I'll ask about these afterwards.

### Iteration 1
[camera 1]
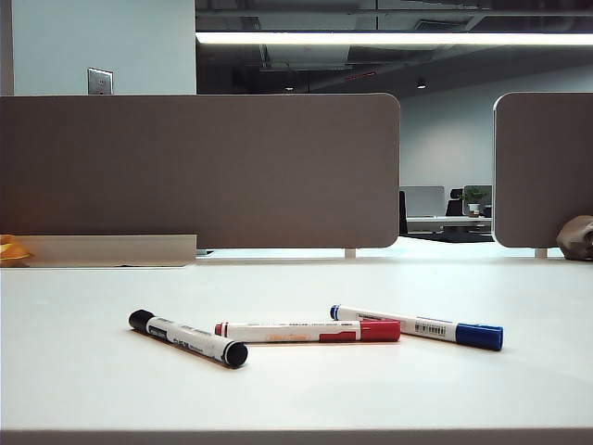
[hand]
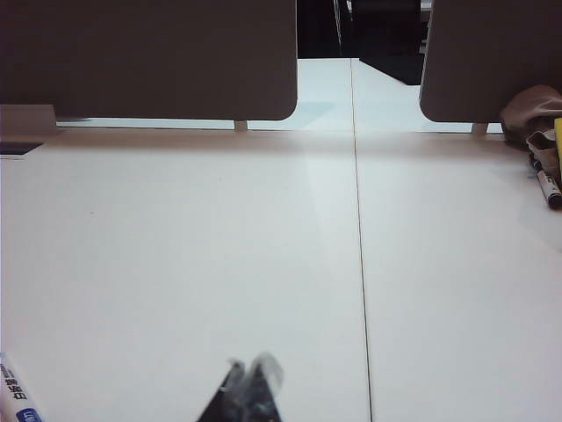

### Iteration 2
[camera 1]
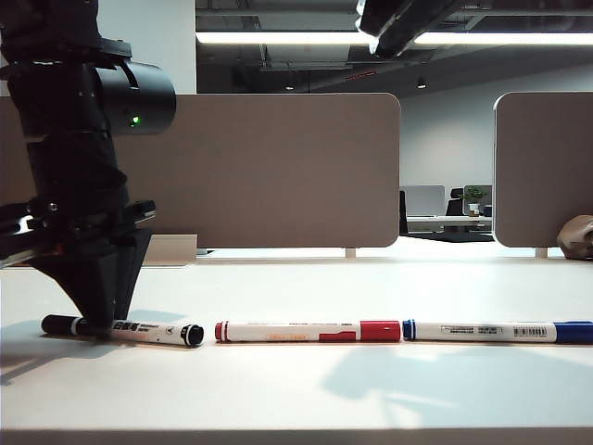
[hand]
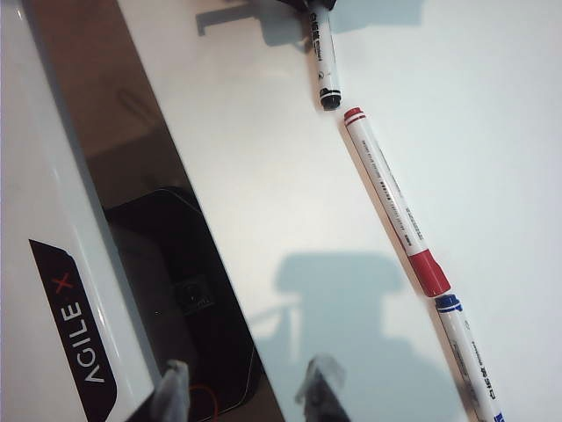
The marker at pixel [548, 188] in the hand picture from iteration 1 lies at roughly 47 centimeters from the camera.
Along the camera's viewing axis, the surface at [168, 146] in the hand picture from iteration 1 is 66 centimeters out.
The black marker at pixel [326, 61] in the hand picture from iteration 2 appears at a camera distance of 30 centimeters.
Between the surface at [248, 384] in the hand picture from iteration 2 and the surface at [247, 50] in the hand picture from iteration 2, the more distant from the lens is the surface at [248, 384] in the hand picture from iteration 2.
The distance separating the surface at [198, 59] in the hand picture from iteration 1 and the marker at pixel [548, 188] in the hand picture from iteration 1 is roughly 53 centimeters.
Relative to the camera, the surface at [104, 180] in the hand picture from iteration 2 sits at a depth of 116 centimeters.
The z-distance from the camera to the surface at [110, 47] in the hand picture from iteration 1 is 66 centimeters.
